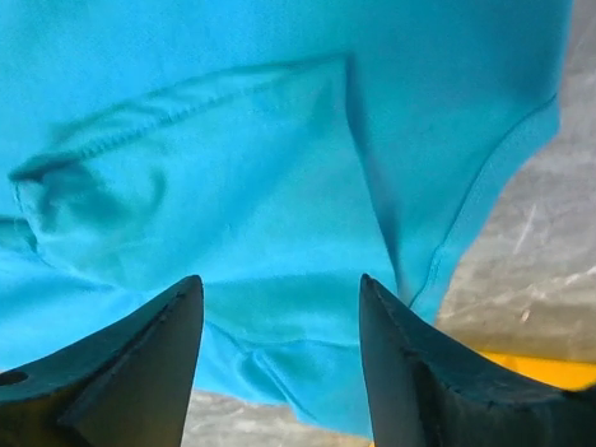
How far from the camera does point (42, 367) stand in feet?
0.270

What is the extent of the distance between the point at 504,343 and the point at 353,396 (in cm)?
9.0

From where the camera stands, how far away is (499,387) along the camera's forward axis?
0.071 meters

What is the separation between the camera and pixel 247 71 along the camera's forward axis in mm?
187

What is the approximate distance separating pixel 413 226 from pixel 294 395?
0.359 feet

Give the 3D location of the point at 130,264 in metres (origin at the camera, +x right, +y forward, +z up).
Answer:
(-0.080, 0.237, -0.019)

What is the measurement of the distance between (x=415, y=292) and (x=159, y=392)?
17.0cm

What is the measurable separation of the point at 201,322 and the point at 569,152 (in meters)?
0.163

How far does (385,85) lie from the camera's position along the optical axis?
18.9 centimetres

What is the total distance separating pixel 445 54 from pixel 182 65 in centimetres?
9.6

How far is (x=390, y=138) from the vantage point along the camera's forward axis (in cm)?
20.2

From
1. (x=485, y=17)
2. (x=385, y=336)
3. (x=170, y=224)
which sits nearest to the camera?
(x=385, y=336)

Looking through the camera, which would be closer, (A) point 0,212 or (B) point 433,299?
(A) point 0,212

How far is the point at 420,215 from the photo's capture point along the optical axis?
22.3 cm

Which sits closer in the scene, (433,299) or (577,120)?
(577,120)

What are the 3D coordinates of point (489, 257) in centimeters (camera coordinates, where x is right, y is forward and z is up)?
(9.2, 24.1, -1.7)

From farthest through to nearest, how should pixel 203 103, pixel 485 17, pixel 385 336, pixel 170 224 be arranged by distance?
pixel 170 224 > pixel 203 103 > pixel 485 17 > pixel 385 336

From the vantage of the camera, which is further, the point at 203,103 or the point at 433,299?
the point at 433,299

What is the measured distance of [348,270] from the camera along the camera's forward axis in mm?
238

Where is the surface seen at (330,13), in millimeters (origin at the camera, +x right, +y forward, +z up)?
(11, 174, 73)

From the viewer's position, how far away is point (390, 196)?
218 millimetres

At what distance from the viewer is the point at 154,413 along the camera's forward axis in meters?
0.101

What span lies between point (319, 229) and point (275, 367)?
0.267 feet
